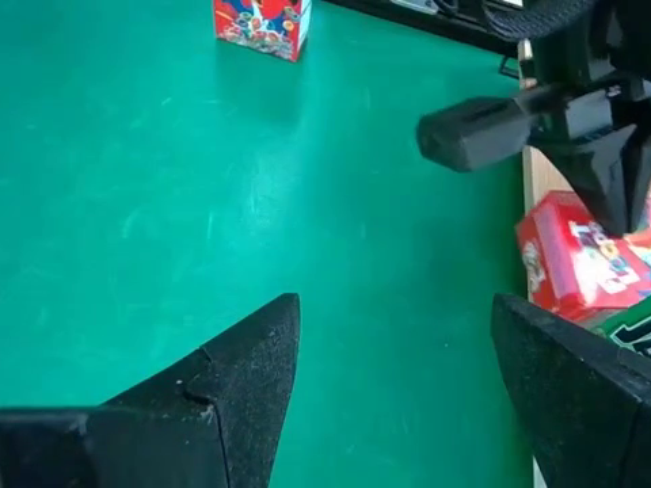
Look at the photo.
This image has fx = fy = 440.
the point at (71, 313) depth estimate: 0.260 meters
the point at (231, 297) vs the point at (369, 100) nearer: the point at (231, 297)
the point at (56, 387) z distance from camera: 0.241 meters
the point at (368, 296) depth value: 0.290 meters
